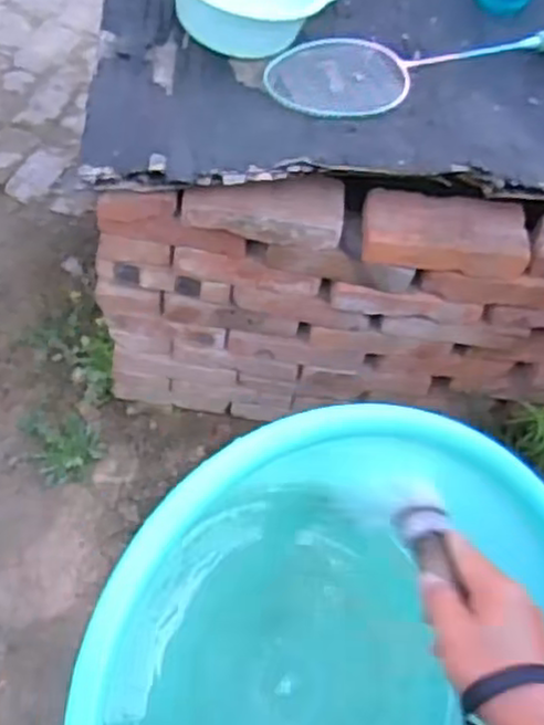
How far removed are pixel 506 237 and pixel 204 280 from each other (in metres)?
0.459

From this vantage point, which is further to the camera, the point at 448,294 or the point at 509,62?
the point at 509,62

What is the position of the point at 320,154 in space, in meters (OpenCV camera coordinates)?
(0.064, -0.287, 1.112)

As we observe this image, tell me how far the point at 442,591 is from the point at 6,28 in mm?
2328

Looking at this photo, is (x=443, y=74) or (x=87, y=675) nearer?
(x=87, y=675)

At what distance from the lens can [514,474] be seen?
53.1cm

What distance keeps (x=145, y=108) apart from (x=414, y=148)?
402 millimetres

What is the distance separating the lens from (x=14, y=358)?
160.0 centimetres

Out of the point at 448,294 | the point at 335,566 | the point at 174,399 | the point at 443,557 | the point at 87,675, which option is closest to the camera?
the point at 87,675

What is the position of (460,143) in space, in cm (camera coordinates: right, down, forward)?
(27.5, -32.1, 120.6)

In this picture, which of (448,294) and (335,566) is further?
(448,294)

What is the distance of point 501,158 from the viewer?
1192 mm

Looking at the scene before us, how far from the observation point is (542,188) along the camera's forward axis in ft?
3.711

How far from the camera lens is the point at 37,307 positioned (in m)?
1.687

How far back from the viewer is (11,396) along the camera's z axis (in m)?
1.552

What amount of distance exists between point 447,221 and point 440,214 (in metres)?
0.014

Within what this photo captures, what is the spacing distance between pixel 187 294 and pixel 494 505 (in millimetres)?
827

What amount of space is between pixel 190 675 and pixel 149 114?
2.893 ft

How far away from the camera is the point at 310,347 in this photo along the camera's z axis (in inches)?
53.12

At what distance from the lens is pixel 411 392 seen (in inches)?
56.41

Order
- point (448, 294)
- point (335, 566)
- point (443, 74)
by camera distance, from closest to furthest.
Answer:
point (335, 566), point (448, 294), point (443, 74)

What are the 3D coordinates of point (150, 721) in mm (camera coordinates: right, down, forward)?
(-85, 253, 523)

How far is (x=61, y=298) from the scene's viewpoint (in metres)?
1.716
